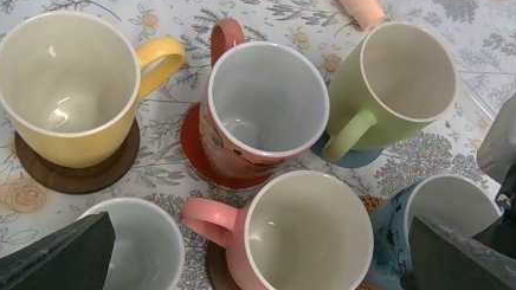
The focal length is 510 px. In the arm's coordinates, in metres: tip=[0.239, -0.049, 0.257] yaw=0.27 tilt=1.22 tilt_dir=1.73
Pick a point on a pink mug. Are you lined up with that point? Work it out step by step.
Pink mug: at (296, 237)
Where the gripper would land if lowered vertically: (184, 280)
Gap right in the picture ≈ 0.095 m
Gap up in the picture ≈ 0.043 m
Picture right, in the arm's axes = (cos(yaw), sin(yaw)) = (cos(0.27), sin(0.27)) = (0.964, 0.267)
Picture up, in the arm's axes = (-sin(yaw), cos(yaw)) = (-0.267, 0.964)
Move = gap right × picture right + gap up × picture up = 0.095 × (0.964, 0.267) + 0.043 × (-0.267, 0.964) = (0.080, 0.067) m
Target = tip + move = (0.239, -0.049) + (0.080, 0.067) = (0.319, 0.018) m
Distance to move = √(0.080² + 0.067²) = 0.104 m
Lined up (within 0.02 m)? 0.104 ≥ 0.02, so no
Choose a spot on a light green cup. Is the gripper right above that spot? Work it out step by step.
Light green cup: at (394, 85)
Where the gripper would land if lowered vertically: (184, 280)
Gap right in the picture ≈ 0.178 m
Gap up in the picture ≈ 0.174 m
Picture right, in the arm's axes = (cos(yaw), sin(yaw)) = (cos(0.27), sin(0.27)) = (0.964, 0.267)
Picture up, in the arm's axes = (-sin(yaw), cos(yaw)) = (-0.267, 0.964)
Move = gap right × picture right + gap up × picture up = 0.178 × (0.964, 0.267) + 0.174 × (-0.267, 0.964) = (0.125, 0.215) m
Target = tip + move = (0.239, -0.049) + (0.125, 0.215) = (0.364, 0.166) m
Distance to move = √(0.125² + 0.215²) = 0.249 m
Lined up (within 0.02 m)? 0.249 ≥ 0.02, so no
